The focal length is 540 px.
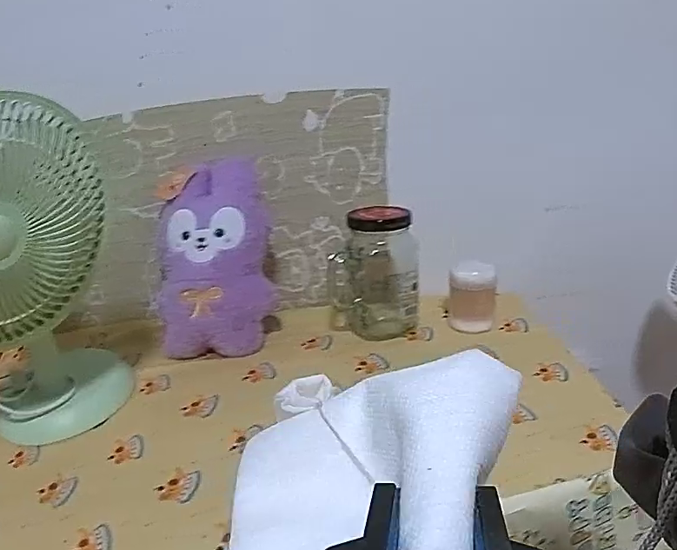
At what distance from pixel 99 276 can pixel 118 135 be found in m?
0.18

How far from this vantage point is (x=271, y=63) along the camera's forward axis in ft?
2.02

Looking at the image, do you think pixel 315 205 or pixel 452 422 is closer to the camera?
pixel 452 422

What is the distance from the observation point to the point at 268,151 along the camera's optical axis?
0.65 metres

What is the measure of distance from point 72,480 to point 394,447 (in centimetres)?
40.3

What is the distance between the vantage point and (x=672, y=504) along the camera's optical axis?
102 mm

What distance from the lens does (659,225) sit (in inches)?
29.11

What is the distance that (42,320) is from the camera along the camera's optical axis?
0.42 m

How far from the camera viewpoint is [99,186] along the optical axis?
0.43 metres

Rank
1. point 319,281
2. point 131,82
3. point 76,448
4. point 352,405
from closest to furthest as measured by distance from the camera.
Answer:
point 352,405 → point 76,448 → point 131,82 → point 319,281

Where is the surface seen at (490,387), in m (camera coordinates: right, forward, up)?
(0.036, 0.122, -0.027)

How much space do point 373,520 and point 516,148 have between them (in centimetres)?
66.6

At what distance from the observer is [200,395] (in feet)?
1.72

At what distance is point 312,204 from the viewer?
678 millimetres

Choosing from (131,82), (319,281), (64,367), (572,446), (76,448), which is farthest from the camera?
(319,281)

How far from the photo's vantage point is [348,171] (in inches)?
26.37

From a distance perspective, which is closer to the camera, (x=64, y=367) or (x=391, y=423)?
(x=391, y=423)

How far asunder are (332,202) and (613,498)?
0.52 meters

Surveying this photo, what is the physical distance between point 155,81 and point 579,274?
2.132 feet

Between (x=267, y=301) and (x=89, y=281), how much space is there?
0.21m

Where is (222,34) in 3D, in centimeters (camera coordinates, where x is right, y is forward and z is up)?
(-14.7, 59.5, 29.3)

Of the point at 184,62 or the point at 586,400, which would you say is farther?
the point at 184,62

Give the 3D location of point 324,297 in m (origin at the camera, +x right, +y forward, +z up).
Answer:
(-0.019, 0.718, -0.030)
